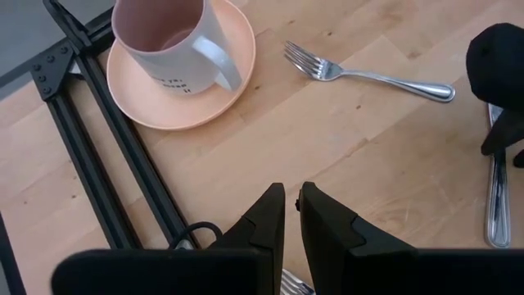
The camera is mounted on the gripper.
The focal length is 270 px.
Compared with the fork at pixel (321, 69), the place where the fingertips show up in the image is lower.
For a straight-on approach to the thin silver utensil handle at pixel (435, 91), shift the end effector 6.9in to the right and 0.7in up.
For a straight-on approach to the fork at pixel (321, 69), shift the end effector 2.2in to the right and 1.5in up.
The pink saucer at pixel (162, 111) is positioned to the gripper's left.
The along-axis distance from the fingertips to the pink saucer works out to 8.5in.
